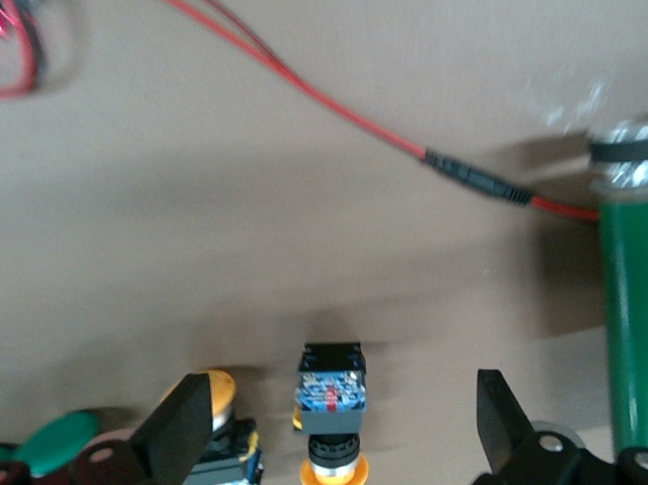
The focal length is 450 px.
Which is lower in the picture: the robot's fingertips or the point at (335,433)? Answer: the point at (335,433)
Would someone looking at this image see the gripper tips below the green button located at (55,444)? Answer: no
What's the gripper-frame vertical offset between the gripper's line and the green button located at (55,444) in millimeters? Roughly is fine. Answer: 69 millimetres down
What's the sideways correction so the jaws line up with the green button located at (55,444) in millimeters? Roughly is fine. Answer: 161 millimetres left
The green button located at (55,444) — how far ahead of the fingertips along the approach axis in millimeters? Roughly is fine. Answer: about 69 millimetres
